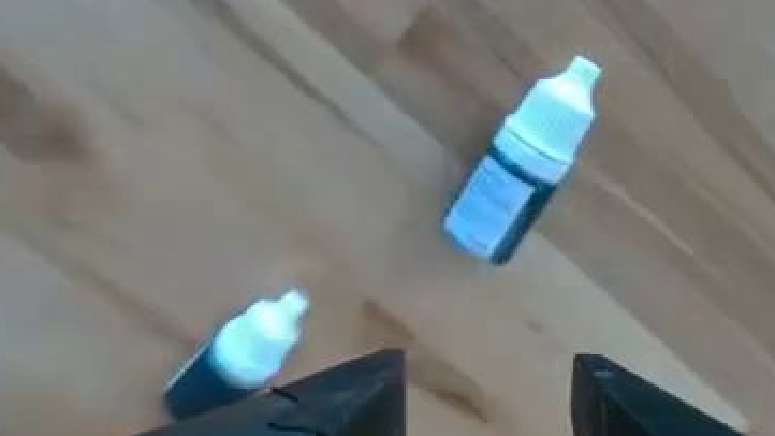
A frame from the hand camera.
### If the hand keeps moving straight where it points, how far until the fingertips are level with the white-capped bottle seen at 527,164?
about 50 mm

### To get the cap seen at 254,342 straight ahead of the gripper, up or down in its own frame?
down

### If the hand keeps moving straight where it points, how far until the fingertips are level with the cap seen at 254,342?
about 59 mm

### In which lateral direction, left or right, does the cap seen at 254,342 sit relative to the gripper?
left

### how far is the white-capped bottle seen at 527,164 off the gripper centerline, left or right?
9 mm to the right

